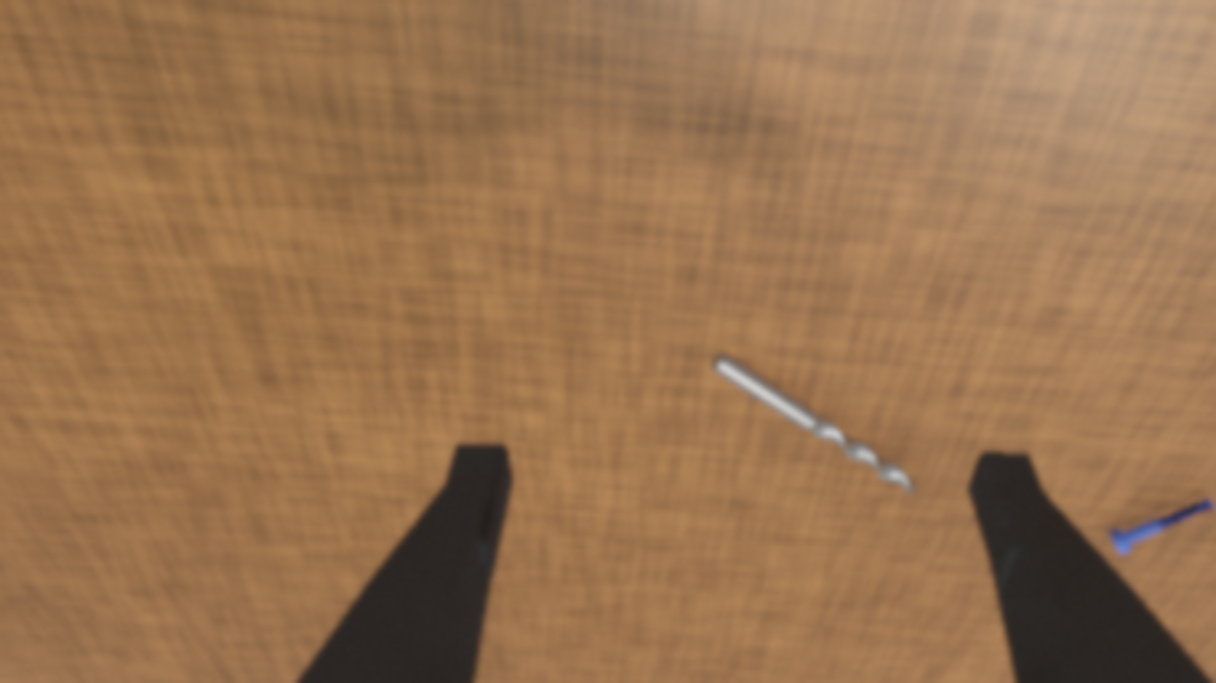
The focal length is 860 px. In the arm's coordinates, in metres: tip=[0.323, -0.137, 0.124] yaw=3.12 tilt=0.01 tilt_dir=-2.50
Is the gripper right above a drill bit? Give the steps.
Drill bit: at (805, 416)
Going straight down, the gripper lands at: (729, 239)
Offset right in the picture ~ 0.024 m
Offset up in the picture ~ -0.054 m
Picture right, in the arm's axes = (cos(yaw), sin(yaw)) = (cos(3.12), sin(3.12)) = (-1.000, 0.022)
Picture up, in the arm's axes = (-sin(yaw), cos(yaw)) = (-0.022, -1.000)
Move = offset right * picture right + offset up * picture up = 0.024 * (-1.000, 0.022) + (-0.054) * (-0.022, -1.000) = (-0.023, 0.055) m
Goal = tip + move = (0.323, -0.137) + (-0.023, 0.055) = (0.300, -0.082) m
Distance to move = sqrt((-0.023)**2 + 0.055**2) = 0.060 m
Lined up (within 0.02 m)? 0.060 >= 0.02, so no
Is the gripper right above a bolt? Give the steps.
Bolt: at (1155, 524)
Going straight down, the gripper lands at: (729, 239)
Offset right in the picture ~ 0.141 m
Offset up in the picture ~ -0.101 m
Picture right, in the arm's axes = (cos(yaw), sin(yaw)) = (cos(3.12), sin(3.12)) = (-1.000, 0.022)
Picture up, in the arm's axes = (-sin(yaw), cos(yaw)) = (-0.022, -1.000)
Move = offset right * picture right + offset up * picture up = 0.141 * (-1.000, 0.022) + (-0.101) * (-0.022, -1.000) = (-0.139, 0.104) m
Goal = tip + move = (0.323, -0.137) + (-0.139, 0.104) = (0.184, -0.033) m
Distance to move = sqrt((-0.139)**2 + 0.104**2) = 0.174 m
Lined up (within 0.02 m)? 0.174 >= 0.02, so no
